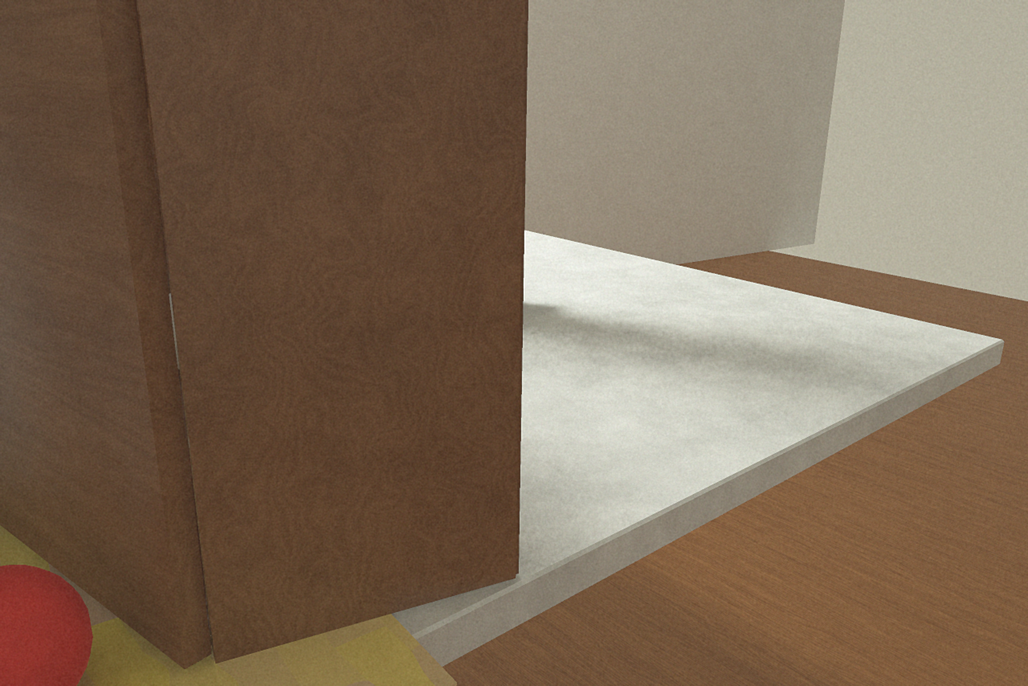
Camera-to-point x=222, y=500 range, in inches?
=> 14.9
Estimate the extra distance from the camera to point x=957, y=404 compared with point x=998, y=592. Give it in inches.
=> 41.2
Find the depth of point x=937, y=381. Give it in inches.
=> 31.4
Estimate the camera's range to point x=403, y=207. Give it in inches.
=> 14.9
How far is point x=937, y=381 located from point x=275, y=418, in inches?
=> 25.6
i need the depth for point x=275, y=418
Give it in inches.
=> 14.9
